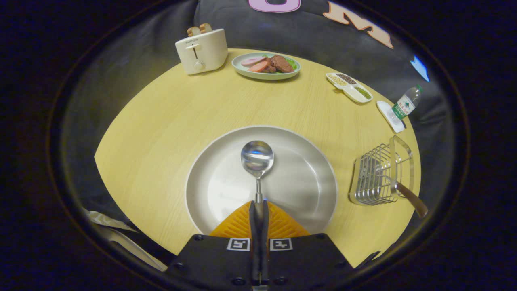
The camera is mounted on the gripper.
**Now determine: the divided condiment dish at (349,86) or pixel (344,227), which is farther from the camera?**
The divided condiment dish at (349,86)

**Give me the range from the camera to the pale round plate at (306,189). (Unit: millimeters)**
Approximately 186 mm

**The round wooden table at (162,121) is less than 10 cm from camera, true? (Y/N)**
N

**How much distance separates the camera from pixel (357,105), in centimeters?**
Approximately 29.4 cm

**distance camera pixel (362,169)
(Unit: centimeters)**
Approximately 17.8 cm

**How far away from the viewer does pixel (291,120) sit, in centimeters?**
Approximately 25.9 cm

